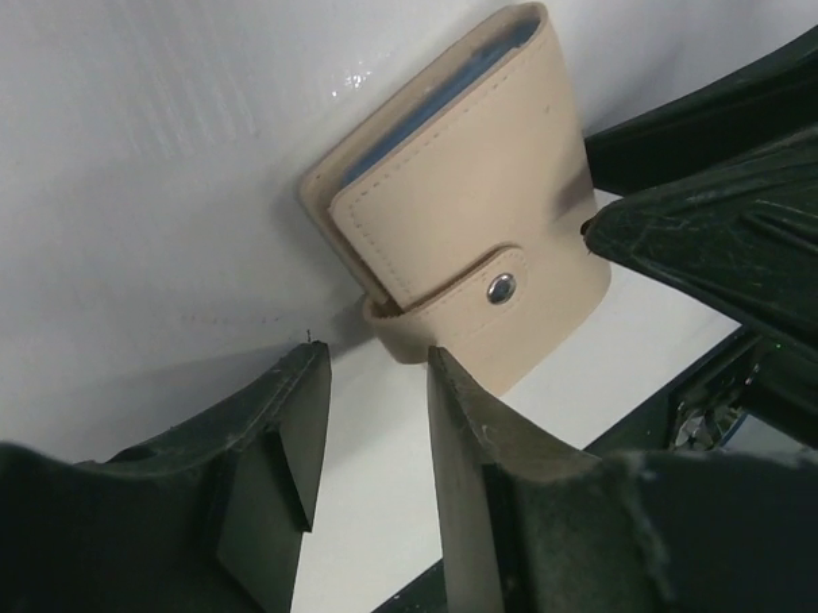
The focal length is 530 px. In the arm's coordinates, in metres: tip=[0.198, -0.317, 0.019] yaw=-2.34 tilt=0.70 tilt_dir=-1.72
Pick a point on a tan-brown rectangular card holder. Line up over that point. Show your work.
Tan-brown rectangular card holder: pixel (456, 234)
Where the gripper would land: (349, 331)
Gap right in the image ~ 0.020 m
Gap up in the image ~ 0.035 m
Image right, in the arm's axes = (cos(yaw), sin(yaw)) = (cos(-2.34), sin(-2.34)) = (-0.696, -0.718)
Image up, in the arm's axes = (-sin(yaw), cos(yaw)) = (0.718, -0.696)
Move = gap right * image right + gap up * image up = 0.020 * (-0.696, -0.718) + 0.035 * (0.718, -0.696) = (0.011, -0.039) m
New position = tip + move = (0.198, -0.317) + (0.011, -0.039) = (0.209, -0.356) m
Distance to move = sqrt(0.011**2 + (-0.039)**2) = 0.041 m
Lined up before moving (within 0.02 m)? 0.041 >= 0.02, so no
